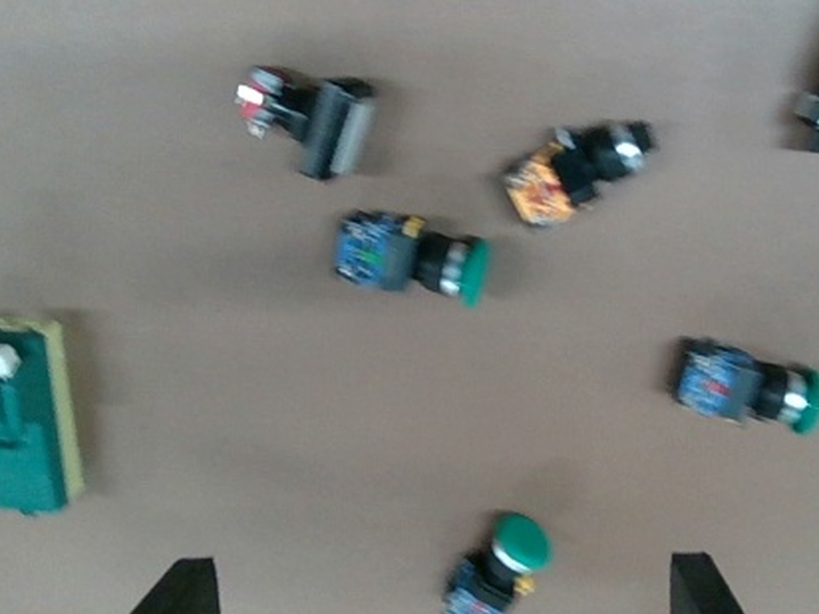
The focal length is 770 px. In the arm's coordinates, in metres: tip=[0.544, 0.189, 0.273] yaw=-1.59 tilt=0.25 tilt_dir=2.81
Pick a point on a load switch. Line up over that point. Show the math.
Load switch: at (4, 414)
Going straight down, the gripper lands at: (508, 224)
Offset right in the picture ≈ -0.284 m
Offset up in the picture ≈ -0.099 m
Picture right, in the arm's axes = (cos(yaw), sin(yaw)) = (cos(-1.59), sin(-1.59)) = (-0.019, -1.000)
Picture up, in the arm's axes = (-sin(yaw), cos(yaw)) = (1.000, -0.019)
Move = offset right × picture right + offset up × picture up = -0.284 × (-0.019, -1.000) + (-0.099) × (1.000, -0.019) = (-0.094, 0.286) m
Target = tip + move = (0.544, 0.189) + (-0.094, 0.286) = (0.450, 0.475) m
Length of the move = √((-0.094)² + 0.286²) = 0.301 m
Already lined up (within 0.02 m)? 0.301 ≥ 0.02, so no
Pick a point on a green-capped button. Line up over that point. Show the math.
Green-capped button: at (497, 573)
Going straight down, the gripper lands at: (508, 224)
Offset right in the picture ≈ -0.008 m
Offset up in the picture ≈ -0.217 m
Picture right, in the arm's axes = (cos(yaw), sin(yaw)) = (cos(-1.59), sin(-1.59)) = (-0.019, -1.000)
Picture up, in the arm's axes = (-sin(yaw), cos(yaw)) = (1.000, -0.019)
Move = offset right × picture right + offset up × picture up = -0.008 × (-0.019, -1.000) + (-0.217) × (1.000, -0.019) = (-0.217, 0.012) m
Target = tip + move = (0.544, 0.189) + (-0.217, 0.012) = (0.327, 0.201) m
Length of the move = √((-0.217)² + 0.012²) = 0.217 m
Already lined up (within 0.02 m)? 0.217 ≥ 0.02, so no
